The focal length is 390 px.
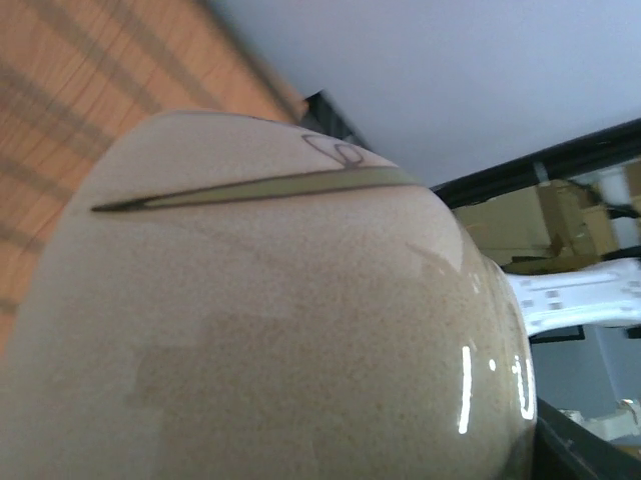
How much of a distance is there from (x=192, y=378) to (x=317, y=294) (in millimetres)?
22

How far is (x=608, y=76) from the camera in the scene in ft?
1.48

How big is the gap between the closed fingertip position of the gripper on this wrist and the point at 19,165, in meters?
0.20

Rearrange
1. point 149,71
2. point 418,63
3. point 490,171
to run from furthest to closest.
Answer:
point 490,171, point 418,63, point 149,71

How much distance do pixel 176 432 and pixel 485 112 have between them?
1.834ft

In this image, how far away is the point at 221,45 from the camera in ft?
1.20

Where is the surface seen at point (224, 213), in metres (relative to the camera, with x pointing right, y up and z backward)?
(-0.015, 0.005, -0.064)

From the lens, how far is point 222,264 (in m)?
0.06

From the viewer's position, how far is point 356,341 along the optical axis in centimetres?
6.0

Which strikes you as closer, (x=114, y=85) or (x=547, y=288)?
(x=114, y=85)

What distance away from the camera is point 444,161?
2.004 feet

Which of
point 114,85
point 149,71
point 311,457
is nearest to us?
point 311,457

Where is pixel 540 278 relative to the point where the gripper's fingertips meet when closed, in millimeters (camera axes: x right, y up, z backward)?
(202, 1, -260)

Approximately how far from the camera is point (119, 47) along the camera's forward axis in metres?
0.27

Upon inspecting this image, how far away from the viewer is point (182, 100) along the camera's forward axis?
12.04 inches

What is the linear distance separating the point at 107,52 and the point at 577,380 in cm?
168.4

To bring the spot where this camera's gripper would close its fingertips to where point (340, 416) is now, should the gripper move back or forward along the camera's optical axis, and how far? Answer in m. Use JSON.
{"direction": "back", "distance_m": 0.039}

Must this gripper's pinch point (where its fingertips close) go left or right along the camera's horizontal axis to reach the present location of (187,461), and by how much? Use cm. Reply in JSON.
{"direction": "left", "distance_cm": 1.9}

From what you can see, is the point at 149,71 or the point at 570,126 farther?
the point at 570,126

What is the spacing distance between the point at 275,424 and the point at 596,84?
56.7 centimetres

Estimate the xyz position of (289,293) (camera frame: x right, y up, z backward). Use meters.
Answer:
(-0.004, -0.008, -0.060)

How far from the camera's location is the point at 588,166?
0.53 meters

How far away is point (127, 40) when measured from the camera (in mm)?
275

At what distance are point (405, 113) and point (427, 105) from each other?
0.03 m

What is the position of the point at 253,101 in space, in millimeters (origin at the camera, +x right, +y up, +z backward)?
(-62, 138, -386)
